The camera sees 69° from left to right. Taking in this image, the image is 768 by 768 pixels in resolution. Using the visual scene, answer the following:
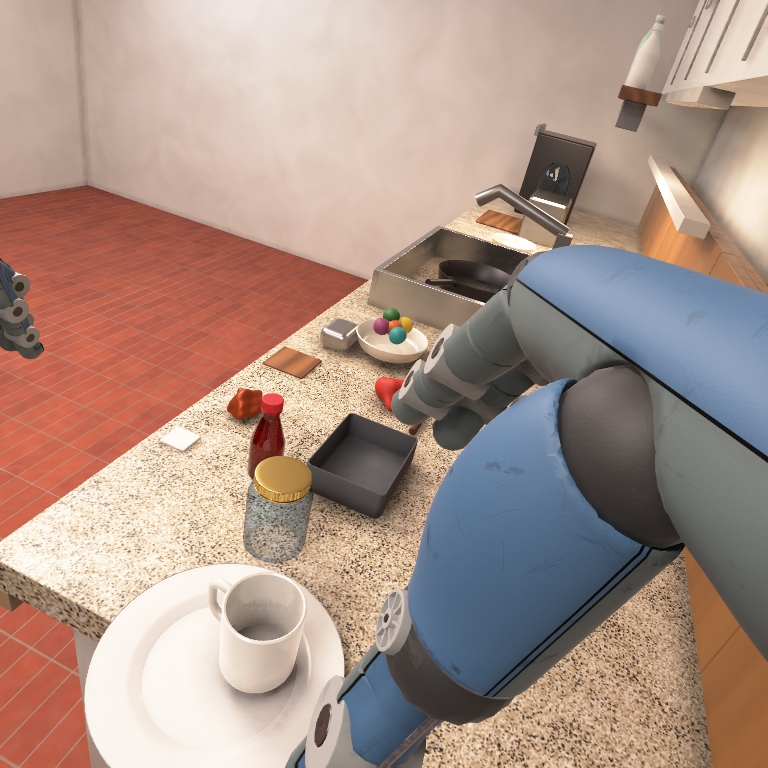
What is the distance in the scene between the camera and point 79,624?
705 millimetres

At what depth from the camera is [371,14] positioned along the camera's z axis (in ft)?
11.62

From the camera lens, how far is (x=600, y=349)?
12.6 centimetres

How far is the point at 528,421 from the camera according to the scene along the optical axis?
120 mm

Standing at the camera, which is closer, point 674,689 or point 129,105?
point 674,689

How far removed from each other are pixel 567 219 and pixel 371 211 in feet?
5.02

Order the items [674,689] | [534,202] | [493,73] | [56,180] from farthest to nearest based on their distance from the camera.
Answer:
1. [56,180]
2. [493,73]
3. [534,202]
4. [674,689]

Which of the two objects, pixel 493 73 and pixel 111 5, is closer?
pixel 493 73

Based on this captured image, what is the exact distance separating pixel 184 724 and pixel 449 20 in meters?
3.85

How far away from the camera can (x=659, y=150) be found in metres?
3.30

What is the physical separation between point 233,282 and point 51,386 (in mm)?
1556

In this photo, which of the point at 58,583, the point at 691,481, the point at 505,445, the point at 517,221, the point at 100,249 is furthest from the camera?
the point at 100,249

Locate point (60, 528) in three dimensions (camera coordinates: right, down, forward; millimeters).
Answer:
(-443, 198, 771)

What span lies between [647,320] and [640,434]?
1.03 inches

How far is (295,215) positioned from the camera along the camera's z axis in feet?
14.15

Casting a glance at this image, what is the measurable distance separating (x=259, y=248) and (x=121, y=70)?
169.6 centimetres

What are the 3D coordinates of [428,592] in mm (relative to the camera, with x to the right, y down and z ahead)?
(11, 51, 136)

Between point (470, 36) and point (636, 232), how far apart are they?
155.0 cm

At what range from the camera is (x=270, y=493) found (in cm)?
73.3

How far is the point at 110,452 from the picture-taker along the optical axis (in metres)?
2.19

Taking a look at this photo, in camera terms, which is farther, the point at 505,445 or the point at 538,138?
the point at 538,138

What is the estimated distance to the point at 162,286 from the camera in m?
3.51

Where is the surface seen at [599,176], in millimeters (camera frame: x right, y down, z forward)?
(1329, -1279, 3471)
